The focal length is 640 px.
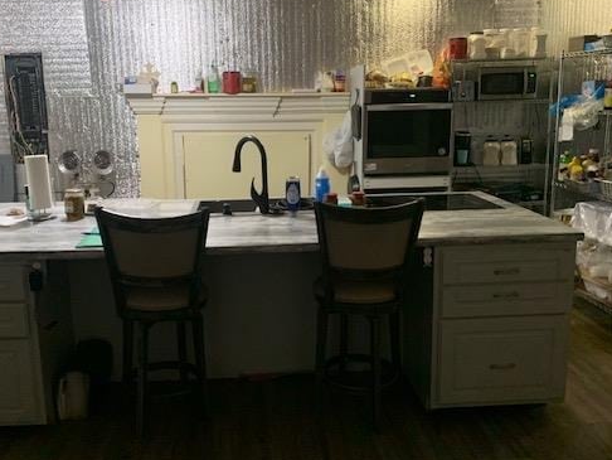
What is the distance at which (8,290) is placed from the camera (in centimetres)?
239

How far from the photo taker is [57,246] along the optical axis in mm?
2422

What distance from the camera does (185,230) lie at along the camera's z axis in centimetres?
228

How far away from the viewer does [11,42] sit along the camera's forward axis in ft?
15.9

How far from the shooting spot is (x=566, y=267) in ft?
8.55

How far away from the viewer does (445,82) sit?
15.1ft

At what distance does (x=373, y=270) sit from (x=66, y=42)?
3625mm

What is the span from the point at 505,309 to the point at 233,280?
117 centimetres

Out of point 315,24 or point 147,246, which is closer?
point 147,246

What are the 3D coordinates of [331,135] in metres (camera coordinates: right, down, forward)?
(0.20, -0.74, 5.04)

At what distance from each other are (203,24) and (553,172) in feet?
9.28

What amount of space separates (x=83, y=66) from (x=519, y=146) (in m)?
3.38

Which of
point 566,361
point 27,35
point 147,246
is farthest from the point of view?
point 27,35

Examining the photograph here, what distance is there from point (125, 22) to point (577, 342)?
386cm

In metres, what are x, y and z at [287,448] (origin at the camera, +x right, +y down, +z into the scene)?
(-0.07, 0.84, 2.49)

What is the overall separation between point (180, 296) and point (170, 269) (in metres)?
0.15

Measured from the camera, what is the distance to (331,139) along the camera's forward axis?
5031 millimetres

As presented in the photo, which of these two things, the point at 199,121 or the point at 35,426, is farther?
the point at 199,121

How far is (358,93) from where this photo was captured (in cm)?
469

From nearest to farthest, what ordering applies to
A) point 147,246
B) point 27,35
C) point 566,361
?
point 147,246 < point 566,361 < point 27,35

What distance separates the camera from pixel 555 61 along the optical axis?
473 cm

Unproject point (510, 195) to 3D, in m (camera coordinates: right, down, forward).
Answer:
(1.49, -0.25, 4.76)
